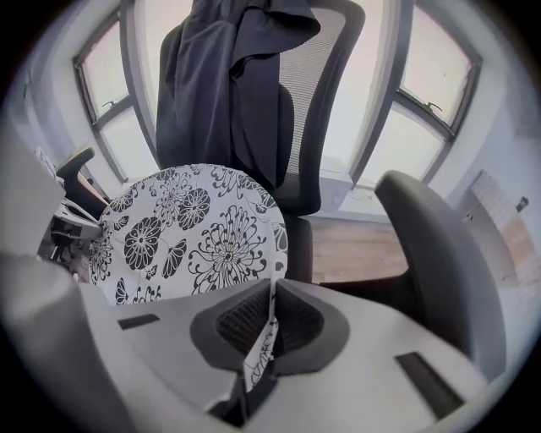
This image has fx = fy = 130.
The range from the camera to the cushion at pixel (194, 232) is 16.0 centimetres.
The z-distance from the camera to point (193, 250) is 15.1 centimetres.
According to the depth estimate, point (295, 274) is 22.3 centimetres from the camera.
